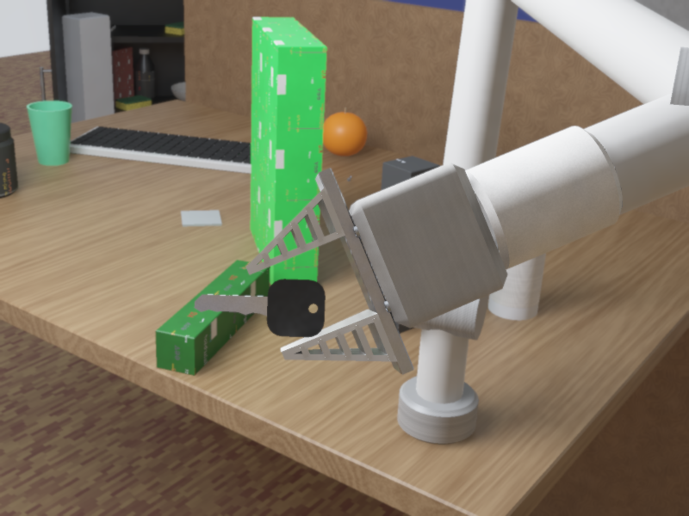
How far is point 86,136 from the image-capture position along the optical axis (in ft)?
5.222

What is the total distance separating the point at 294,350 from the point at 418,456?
43.8 centimetres

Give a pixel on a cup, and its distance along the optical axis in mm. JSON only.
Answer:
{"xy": [51, 131], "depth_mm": 1459}

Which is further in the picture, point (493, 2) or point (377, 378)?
point (377, 378)

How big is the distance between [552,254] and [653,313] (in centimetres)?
19.1

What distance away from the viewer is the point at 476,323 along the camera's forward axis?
774 millimetres

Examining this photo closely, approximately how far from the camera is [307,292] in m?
0.398

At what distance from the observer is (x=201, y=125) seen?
175.5 cm

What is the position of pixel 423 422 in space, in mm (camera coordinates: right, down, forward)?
(69, 144, 807)

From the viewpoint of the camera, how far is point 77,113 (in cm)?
272.0

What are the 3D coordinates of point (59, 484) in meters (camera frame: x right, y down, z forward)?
(-0.600, 0.478, 1.949)

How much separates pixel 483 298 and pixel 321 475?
4.352ft

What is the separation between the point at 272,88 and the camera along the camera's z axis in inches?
40.60

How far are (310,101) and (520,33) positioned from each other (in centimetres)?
60.7

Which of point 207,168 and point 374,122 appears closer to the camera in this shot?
point 207,168

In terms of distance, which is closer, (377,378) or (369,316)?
(369,316)

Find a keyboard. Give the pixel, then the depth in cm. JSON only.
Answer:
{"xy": [164, 149], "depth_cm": 154.4}

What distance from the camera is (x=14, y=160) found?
133.8cm

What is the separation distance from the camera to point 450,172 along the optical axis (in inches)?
15.21
